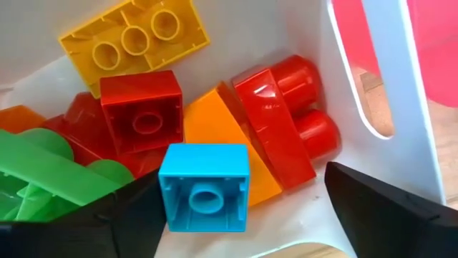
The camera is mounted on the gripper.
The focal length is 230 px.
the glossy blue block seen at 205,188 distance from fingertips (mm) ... 29
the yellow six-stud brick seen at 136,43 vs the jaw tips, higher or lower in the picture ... higher
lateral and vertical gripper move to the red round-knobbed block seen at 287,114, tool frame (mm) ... 17 to the right, 25 up
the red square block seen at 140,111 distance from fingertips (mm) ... 58
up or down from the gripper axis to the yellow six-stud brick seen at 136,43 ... up
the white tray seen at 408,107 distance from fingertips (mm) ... 65
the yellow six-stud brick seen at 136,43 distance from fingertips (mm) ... 82
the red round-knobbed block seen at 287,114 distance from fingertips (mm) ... 32
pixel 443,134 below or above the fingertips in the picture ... above
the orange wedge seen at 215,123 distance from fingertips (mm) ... 29
